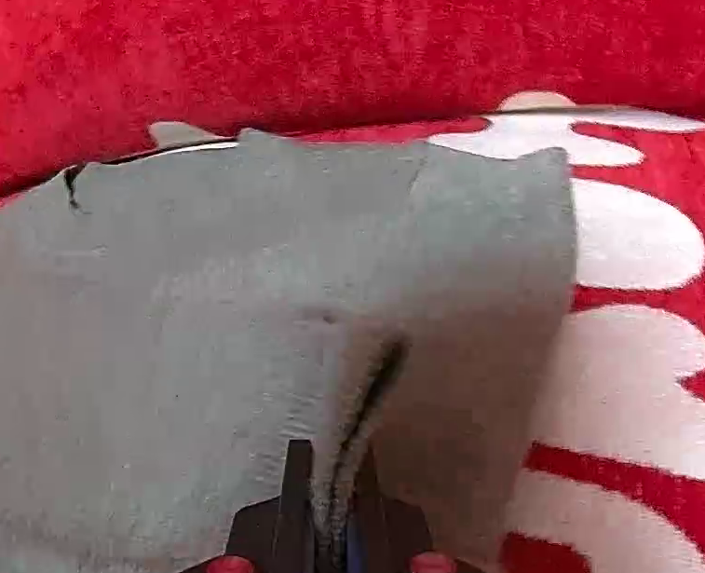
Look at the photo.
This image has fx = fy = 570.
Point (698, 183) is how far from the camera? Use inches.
8.6 inches.
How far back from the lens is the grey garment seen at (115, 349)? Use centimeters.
Estimated at 21.4 centimeters.
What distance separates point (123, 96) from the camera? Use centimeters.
The depth is 28.6 centimeters.
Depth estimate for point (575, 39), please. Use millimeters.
The depth is 218 millimeters.
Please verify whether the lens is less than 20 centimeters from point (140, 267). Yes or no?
no
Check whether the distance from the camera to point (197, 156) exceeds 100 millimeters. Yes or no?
yes
